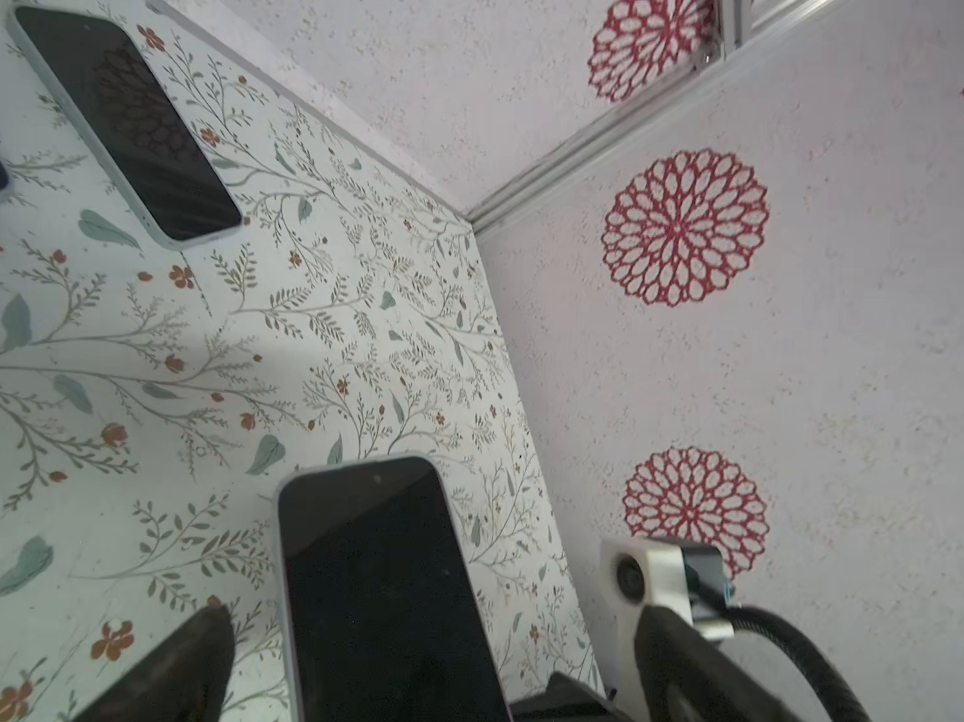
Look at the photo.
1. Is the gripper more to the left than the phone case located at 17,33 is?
no
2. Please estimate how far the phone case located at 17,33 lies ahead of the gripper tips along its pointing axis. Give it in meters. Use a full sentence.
The forward offset of the phone case located at 17,33 from the gripper's fingertips along the gripper's axis is 0.256 m.
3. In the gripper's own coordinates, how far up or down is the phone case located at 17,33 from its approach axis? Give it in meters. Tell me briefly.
The gripper should go 0.147 m up.
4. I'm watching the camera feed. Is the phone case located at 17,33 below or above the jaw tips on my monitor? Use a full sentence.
In the photo, the phone case located at 17,33 is above the jaw tips.
